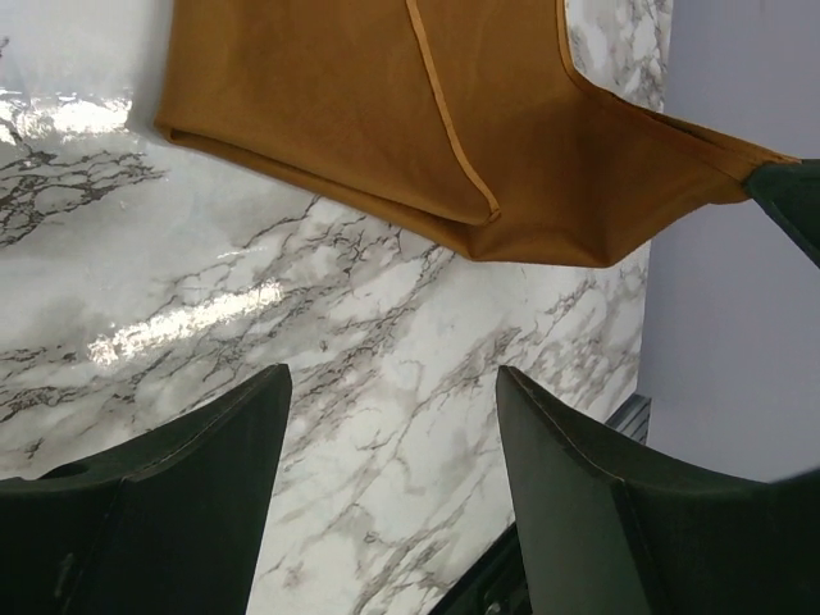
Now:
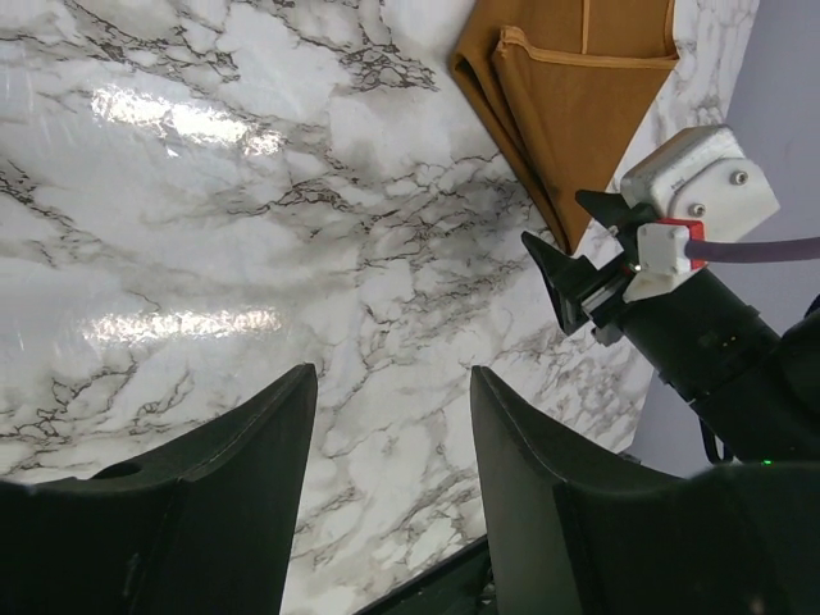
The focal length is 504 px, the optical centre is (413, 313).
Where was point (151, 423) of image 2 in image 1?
out of view
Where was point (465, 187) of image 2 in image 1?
[276, 267]
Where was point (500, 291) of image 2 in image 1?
[389, 348]
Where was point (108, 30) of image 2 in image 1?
out of view
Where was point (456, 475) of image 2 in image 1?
[406, 545]
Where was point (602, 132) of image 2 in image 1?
[482, 94]
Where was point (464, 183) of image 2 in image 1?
[272, 264]
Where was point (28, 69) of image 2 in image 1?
out of view
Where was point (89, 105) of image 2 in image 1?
out of view
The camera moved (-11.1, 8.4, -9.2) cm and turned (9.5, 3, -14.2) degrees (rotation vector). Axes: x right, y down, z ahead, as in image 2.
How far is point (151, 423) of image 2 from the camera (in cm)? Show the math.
Match in image 1: out of view, so can't triangulate
Depth: about 22.8 cm
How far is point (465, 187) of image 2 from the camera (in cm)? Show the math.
Match in image 1: (276, 267)
Lens distortion: small
Corrected for the turn = (276, 267) rotated by (-9.5, -3, 14.2) degrees = (254, 314)
Disparity in x = 254 - 465 = -211 px
Pixels from centre = 254 - 413 = -159 px
Depth = (focal length * move right - pixels from centre * move ahead) / disparity = (504 * (-11.1) - (-159) * (-9.2)) / (-211) = (-5594.4 - 1462.8) / (-211) = -7057.2 / (-211) = 33.4 cm
